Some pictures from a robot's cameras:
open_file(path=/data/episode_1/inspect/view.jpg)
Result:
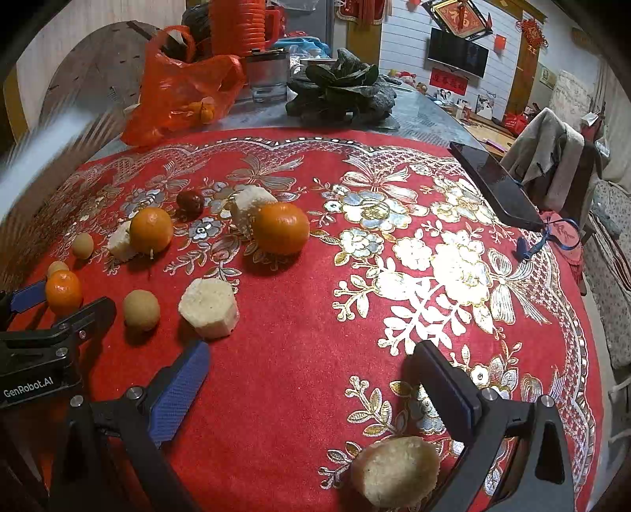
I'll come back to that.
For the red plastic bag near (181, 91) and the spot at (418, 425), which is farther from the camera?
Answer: the red plastic bag near (181, 91)
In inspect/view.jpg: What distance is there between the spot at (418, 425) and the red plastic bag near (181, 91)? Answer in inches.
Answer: about 22.8 inches
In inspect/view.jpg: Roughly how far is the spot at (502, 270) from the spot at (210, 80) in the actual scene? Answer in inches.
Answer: about 19.6 inches
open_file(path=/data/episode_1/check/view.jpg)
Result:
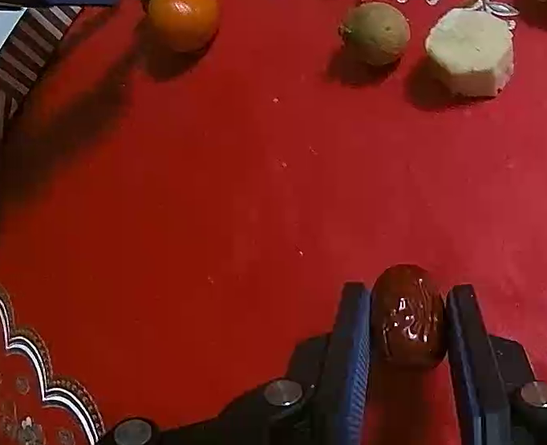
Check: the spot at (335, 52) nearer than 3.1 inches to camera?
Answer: no
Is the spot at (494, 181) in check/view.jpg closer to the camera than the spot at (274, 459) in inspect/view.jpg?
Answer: no
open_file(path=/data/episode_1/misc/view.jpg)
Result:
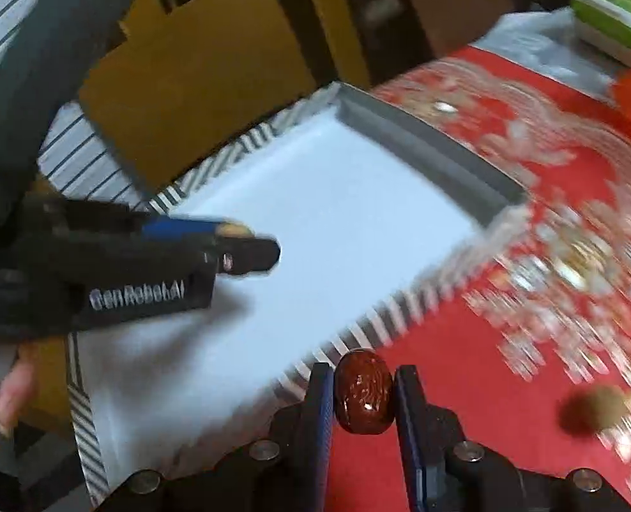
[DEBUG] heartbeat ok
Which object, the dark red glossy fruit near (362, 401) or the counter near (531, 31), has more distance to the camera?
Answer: the counter
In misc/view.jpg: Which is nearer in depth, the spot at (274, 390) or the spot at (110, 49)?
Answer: the spot at (274, 390)
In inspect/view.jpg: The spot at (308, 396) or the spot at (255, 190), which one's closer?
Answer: the spot at (308, 396)
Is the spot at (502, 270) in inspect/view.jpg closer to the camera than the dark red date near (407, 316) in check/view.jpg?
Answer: no
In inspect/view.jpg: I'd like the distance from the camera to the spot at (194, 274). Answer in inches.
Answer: about 5.6 inches
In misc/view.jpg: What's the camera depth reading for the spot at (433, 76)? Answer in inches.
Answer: about 14.7 inches
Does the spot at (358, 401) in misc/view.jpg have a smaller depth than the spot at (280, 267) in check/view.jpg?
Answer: yes
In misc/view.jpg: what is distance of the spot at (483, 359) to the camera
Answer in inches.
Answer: about 7.6 inches
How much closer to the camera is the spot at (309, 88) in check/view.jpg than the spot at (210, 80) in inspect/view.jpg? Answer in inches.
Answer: 4.3 inches
